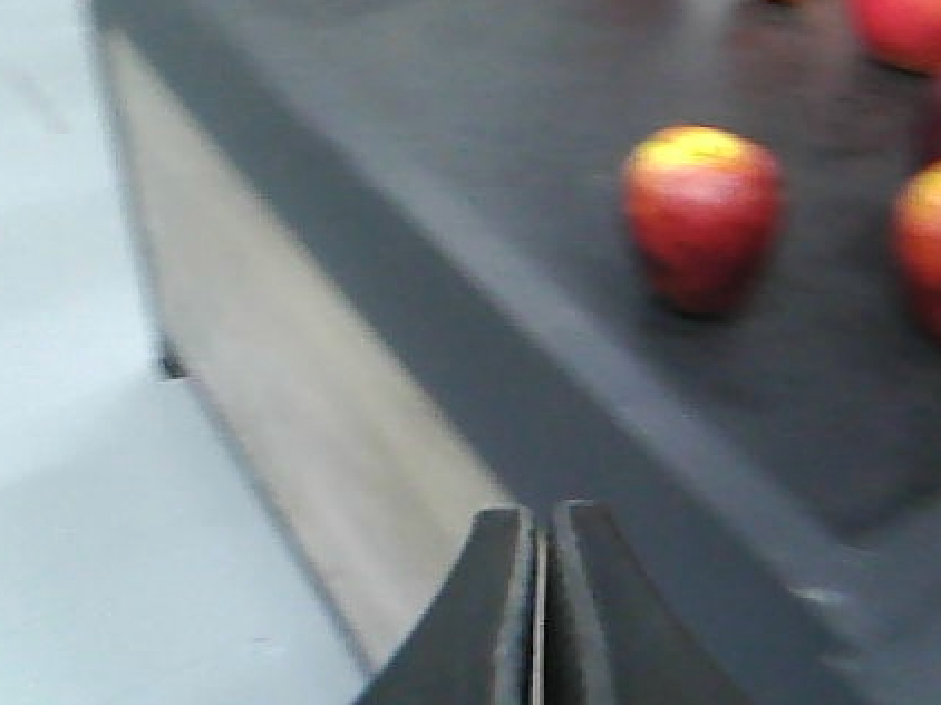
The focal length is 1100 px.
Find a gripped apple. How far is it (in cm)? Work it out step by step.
Position in the image: (705, 204)
Edge pixels: (703, 128), (703, 315)
Span in the image = 315 - 128 = 187 px
Physical span ≈ 8.9 cm
Depth = focal length × physical span / span in the image = 1100 × 8.9 / 187 = 52.4 cm
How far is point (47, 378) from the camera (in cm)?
151.0
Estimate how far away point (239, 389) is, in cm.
113.5
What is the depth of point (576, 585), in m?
0.097
